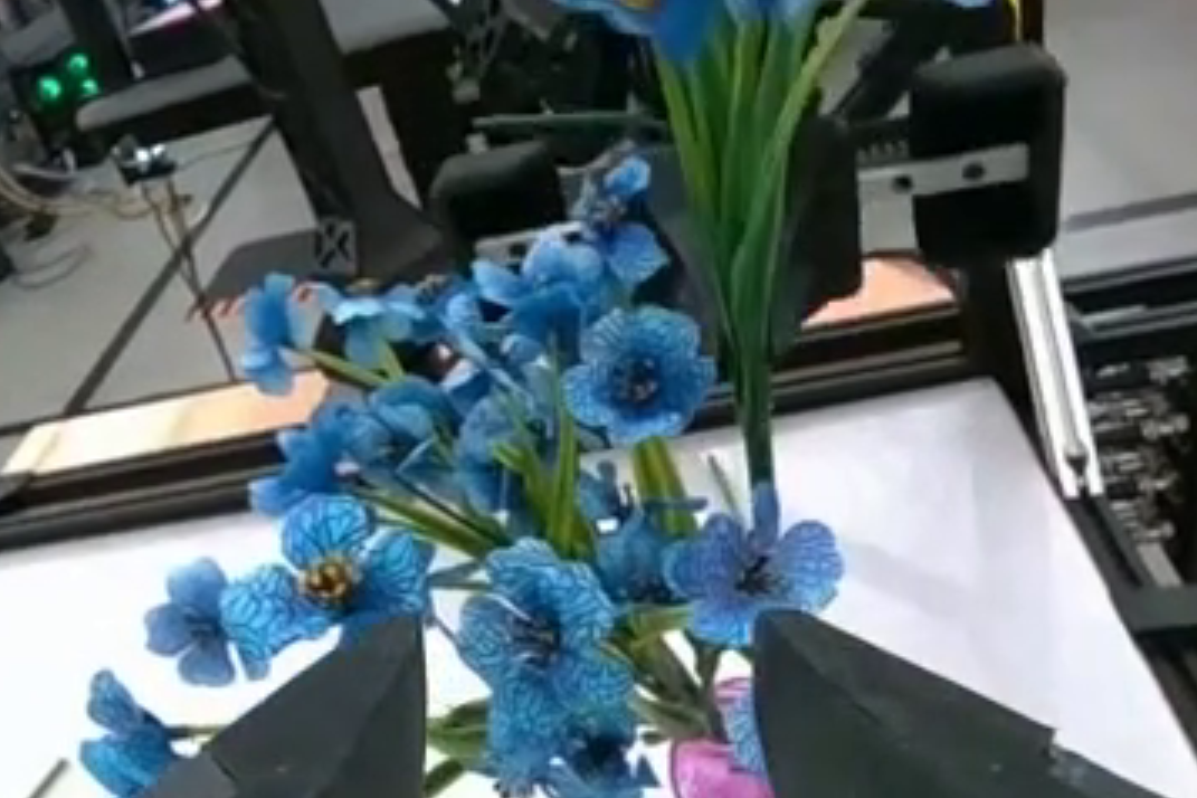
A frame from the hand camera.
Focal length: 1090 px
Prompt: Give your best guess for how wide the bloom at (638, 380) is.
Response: about 2.9 centimeters

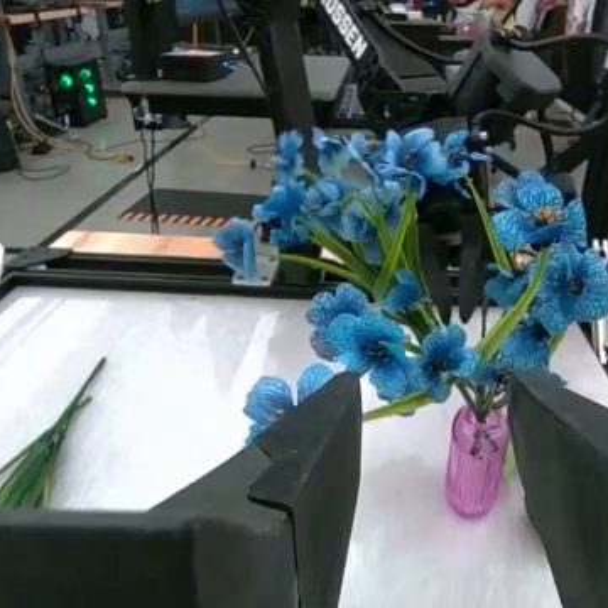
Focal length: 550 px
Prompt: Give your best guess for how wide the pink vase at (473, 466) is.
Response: about 4.3 centimeters

